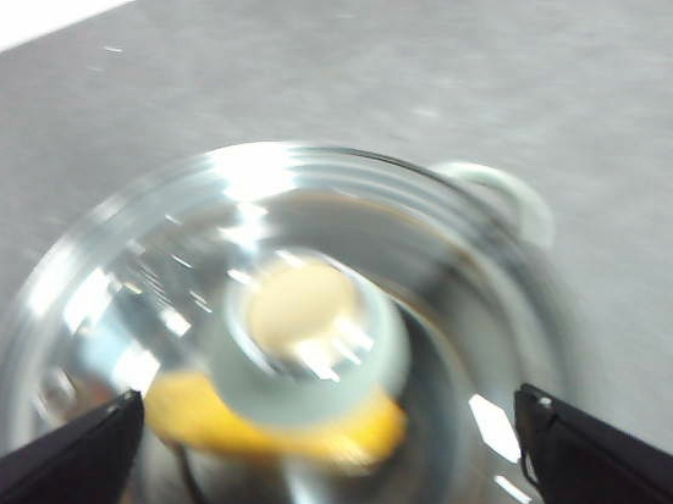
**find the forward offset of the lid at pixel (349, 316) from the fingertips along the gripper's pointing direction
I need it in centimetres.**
Close to 5.4 centimetres.

